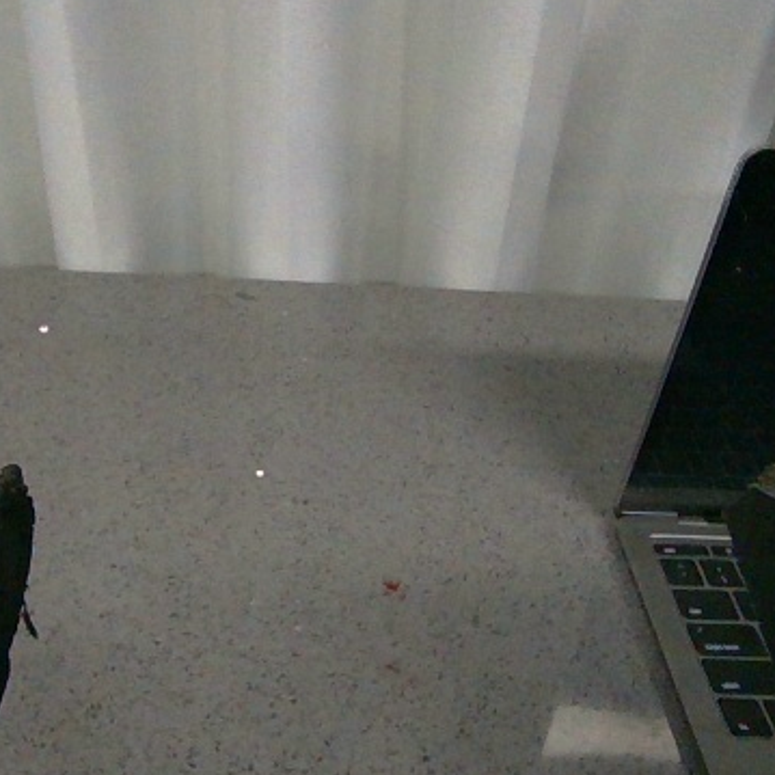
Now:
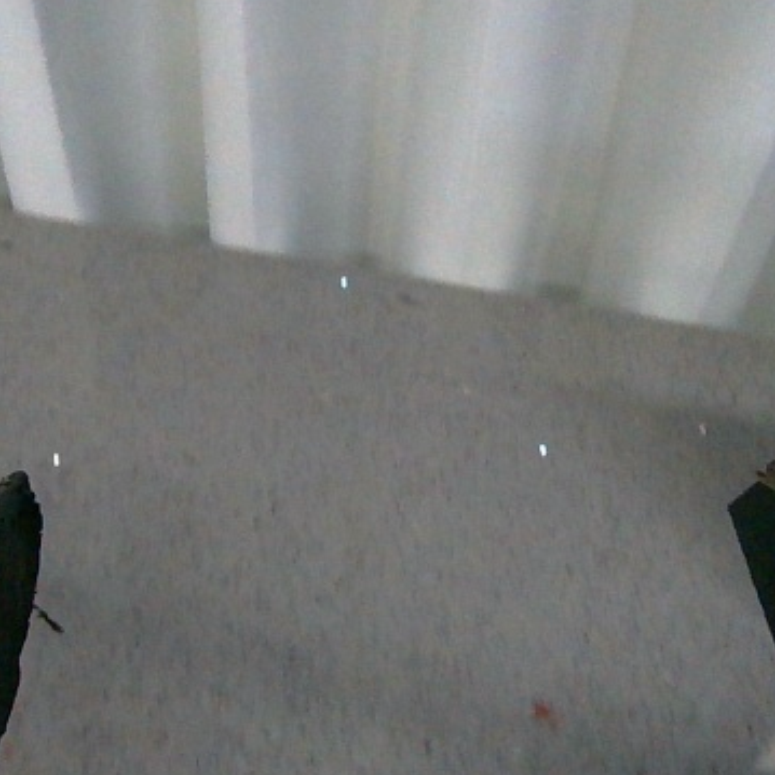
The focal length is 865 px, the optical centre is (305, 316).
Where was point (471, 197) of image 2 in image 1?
[289, 197]
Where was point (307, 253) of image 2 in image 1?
[150, 269]
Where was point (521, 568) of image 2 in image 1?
[364, 487]
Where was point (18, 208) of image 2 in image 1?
out of view
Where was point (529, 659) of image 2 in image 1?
[377, 552]
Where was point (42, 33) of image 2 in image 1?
out of view
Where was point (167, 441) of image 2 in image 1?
[36, 430]
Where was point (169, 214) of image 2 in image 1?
[16, 249]
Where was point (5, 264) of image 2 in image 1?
out of view
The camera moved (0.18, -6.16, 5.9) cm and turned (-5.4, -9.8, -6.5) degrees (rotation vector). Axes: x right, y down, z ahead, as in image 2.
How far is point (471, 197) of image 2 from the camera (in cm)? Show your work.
Match in image 1: (289, 197)
Lens distortion: small
Without the rotation = (289, 197) rotated by (5.4, 9.8, 6.5) degrees = (458, 118)
Parallax in y = 118 - 197 = -79 px
Pixels from centre = 118 - 316 = -198 px
Depth = (focal length · move down - pixels from centre · move ahead) / parallax = (865 · (-6.16) - (-198) · 5.9) / (-79) = (-5328.4 - (-1168.2)) / (-79) = -4160.2 / (-79) = 52.7 cm
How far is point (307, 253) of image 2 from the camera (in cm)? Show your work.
Match in image 1: (150, 269)
Lens distortion: small
Without the rotation = (150, 269) rotated by (5.4, 9.8, 6.5) degrees = (309, 179)
Parallax in y = 179 - 253 = -74 px
Pixels from centre = 179 - 316 = -137 px
Depth = (focal length · move down - pixels from centre · move ahead) / parallax = (865 · (-6.16) - (-137) · 5.9) / (-74) = (-5328.4 - (-808.3)) / (-74) = -4520.1 / (-74) = 61.1 cm
